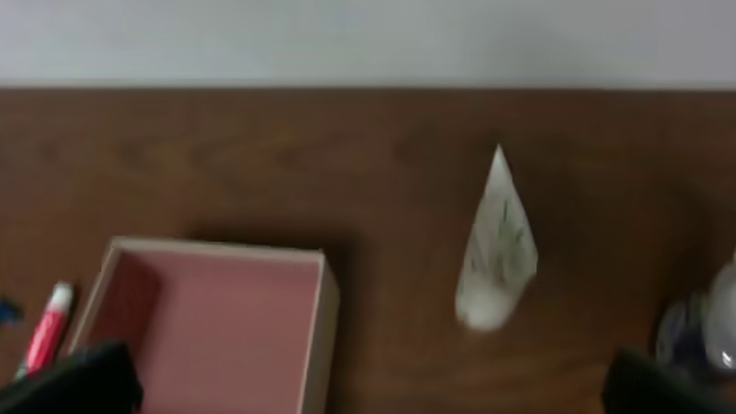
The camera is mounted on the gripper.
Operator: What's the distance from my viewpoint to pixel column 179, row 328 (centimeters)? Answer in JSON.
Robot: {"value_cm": 47.1}
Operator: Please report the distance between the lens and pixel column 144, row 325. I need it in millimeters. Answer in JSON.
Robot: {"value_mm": 468}
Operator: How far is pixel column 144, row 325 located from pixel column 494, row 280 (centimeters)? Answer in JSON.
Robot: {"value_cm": 34.0}
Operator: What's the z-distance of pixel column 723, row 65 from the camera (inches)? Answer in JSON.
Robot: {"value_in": 19.8}
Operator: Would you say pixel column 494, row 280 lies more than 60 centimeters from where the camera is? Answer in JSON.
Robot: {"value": false}
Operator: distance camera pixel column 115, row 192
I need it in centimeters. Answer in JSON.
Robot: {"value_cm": 55.6}
